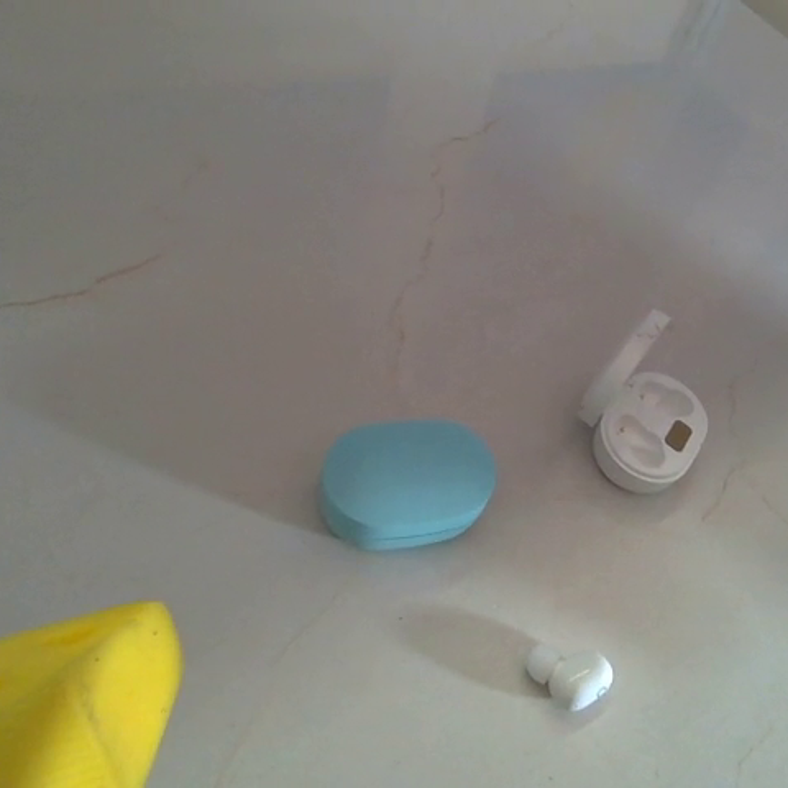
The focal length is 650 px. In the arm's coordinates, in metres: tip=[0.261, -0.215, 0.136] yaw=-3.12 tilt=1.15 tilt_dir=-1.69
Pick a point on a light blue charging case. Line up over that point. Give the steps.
Light blue charging case: at (401, 483)
Going straight down, the gripper lands at: (378, 770)
Offset right in the image ≈ -0.004 m
Offset up in the image ≈ 0.078 m
Image right, in the arm's axes = (cos(yaw), sin(yaw)) = (cos(-3.12), sin(-3.12)) = (-1.000, -0.022)
Image up, in the arm's axes = (-sin(yaw), cos(yaw)) = (0.022, -1.000)
Move = offset right × image right + offset up × image up = -0.004 × (-1.000, -0.022) + 0.078 × (0.022, -1.000) = (0.006, -0.078) m
Target = tip + move = (0.261, -0.215) + (0.006, -0.078) = (0.267, -0.293) m
Length of the move = √(0.006² + (-0.078)²) = 0.078 m
Lined up before moving (within 0.02 m)? 0.078 ≥ 0.02, so no
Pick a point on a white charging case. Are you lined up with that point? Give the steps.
White charging case: at (645, 417)
Going straight down, the gripper lands at: (378, 770)
Offset right in the image ≈ 0.094 m
Offset up in the image ≈ 0.128 m
Image right, in the arm's axes = (cos(yaw), sin(yaw)) = (cos(-3.12), sin(-3.12)) = (-1.000, -0.022)
Image up, in the arm's axes = (-sin(yaw), cos(yaw)) = (0.022, -1.000)
Move = offset right × image right + offset up × image up = 0.094 × (-1.000, -0.022) + 0.128 × (0.022, -1.000) = (-0.091, -0.130) m
Target = tip + move = (0.261, -0.215) + (-0.091, -0.130) = (0.170, -0.345) m
Length of the move = √((-0.091)² + (-0.130)²) = 0.159 m
Lined up (within 0.02 m)? 0.159 ≥ 0.02, so no
